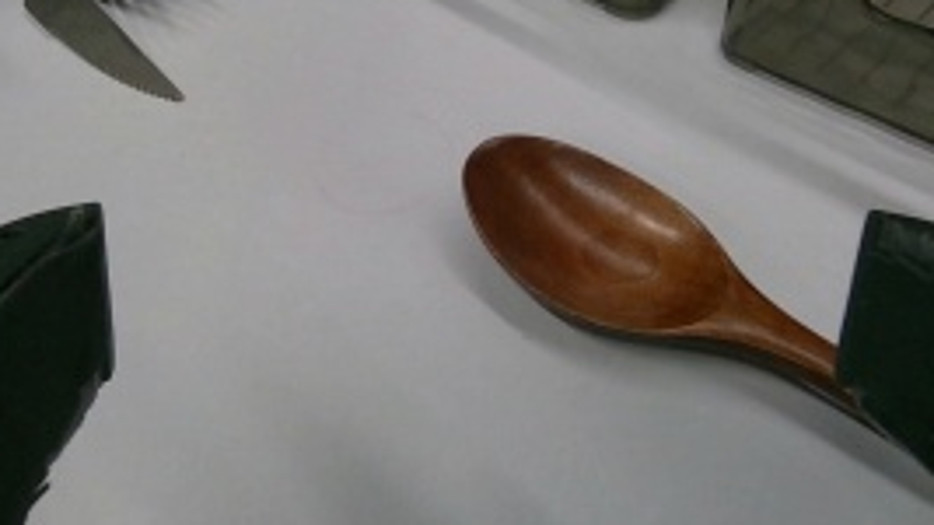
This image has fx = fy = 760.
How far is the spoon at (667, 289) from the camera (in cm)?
17.0
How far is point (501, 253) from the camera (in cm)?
17.3
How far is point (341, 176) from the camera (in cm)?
21.0
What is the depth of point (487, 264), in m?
0.184
